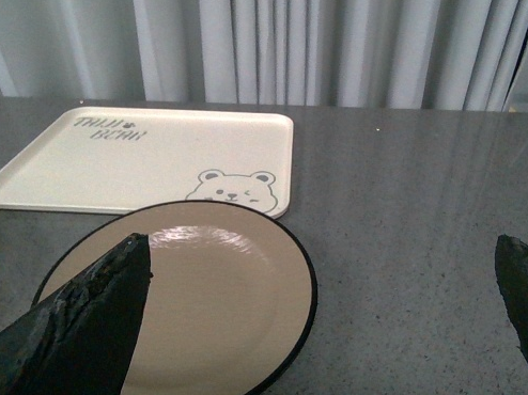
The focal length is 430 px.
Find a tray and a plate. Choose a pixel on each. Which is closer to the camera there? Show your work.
Tray: pixel (102, 160), depth ≈ 58.3 cm
Plate: pixel (232, 301), depth ≈ 36.7 cm
Compare the depths: 36.7 < 58.3
Closer: plate
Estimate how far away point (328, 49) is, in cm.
72.0
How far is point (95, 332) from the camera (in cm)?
7.7
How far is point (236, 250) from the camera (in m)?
0.41
